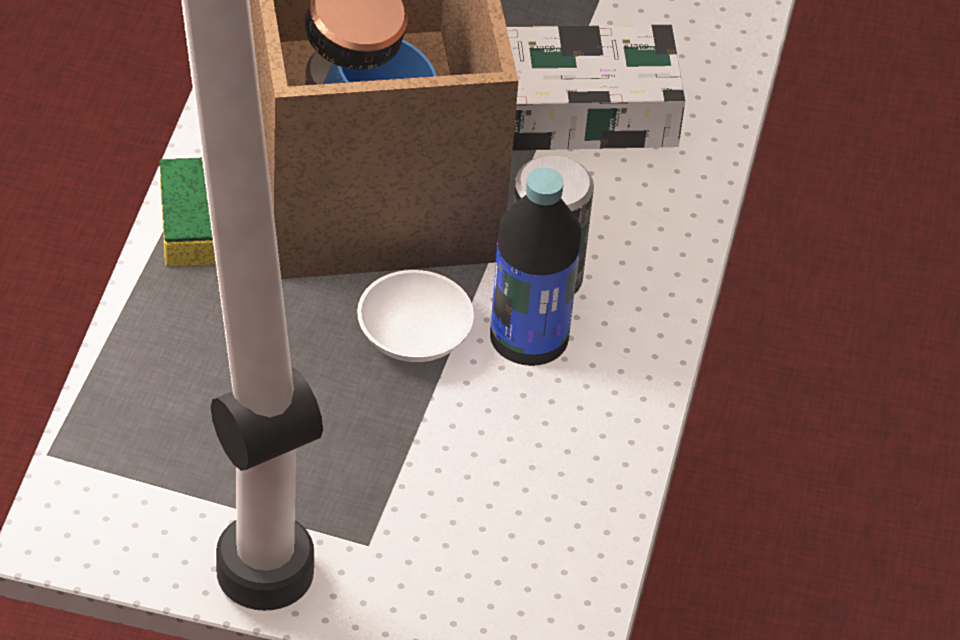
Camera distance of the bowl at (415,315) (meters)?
2.77 m.

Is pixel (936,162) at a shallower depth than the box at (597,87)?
No.

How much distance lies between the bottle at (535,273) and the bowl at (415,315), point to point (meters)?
0.15 m.

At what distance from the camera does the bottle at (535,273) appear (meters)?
2.66 m.

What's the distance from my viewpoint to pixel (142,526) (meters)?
2.61 m.

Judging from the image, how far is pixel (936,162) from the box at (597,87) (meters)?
1.17 m.

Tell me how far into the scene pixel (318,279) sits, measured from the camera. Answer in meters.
2.80 m.

